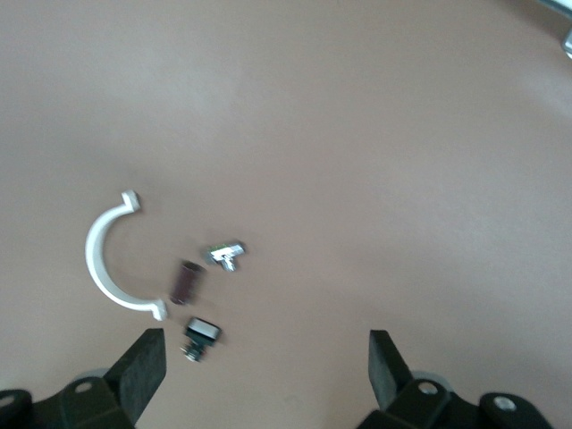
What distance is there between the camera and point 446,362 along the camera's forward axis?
0.539 meters

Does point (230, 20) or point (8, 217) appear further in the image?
point (8, 217)

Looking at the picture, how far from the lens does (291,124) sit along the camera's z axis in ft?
1.646

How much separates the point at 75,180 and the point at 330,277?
0.419 m

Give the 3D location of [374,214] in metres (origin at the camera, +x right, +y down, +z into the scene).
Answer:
(0.128, -0.005, 0.514)

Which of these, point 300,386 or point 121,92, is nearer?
point 121,92

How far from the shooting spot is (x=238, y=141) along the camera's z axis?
20.04 inches

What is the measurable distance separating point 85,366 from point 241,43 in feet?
1.877

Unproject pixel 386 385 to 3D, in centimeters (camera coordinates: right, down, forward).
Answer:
(3.5, 6.0, 12.2)

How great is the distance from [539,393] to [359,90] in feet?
1.785

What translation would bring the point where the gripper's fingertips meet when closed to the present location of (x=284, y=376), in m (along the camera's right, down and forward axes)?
(0.004, 0.193, 0.392)

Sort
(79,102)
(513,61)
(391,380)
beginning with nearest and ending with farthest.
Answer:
(391,380) < (513,61) < (79,102)

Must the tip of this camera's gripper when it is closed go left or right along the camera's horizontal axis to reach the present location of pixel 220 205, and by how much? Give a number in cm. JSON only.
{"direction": "left", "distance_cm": 9.3}

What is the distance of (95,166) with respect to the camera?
52.5cm

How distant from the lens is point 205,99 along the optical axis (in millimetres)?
503

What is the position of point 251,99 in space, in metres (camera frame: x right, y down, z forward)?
(-0.054, -0.172, 0.500)

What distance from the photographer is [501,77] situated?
47.9 cm

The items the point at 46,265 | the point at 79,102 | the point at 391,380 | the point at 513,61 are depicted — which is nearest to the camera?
the point at 391,380

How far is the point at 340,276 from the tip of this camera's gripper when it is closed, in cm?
37.6

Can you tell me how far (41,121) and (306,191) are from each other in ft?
1.358

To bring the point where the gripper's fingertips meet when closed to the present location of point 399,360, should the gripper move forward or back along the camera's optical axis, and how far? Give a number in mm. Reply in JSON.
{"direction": "back", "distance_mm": 41}

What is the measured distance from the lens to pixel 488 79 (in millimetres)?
480

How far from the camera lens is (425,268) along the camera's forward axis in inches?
20.50

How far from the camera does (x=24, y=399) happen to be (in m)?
0.106

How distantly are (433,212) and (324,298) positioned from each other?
0.681ft

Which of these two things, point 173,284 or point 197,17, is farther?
point 173,284

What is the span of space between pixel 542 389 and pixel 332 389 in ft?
1.073
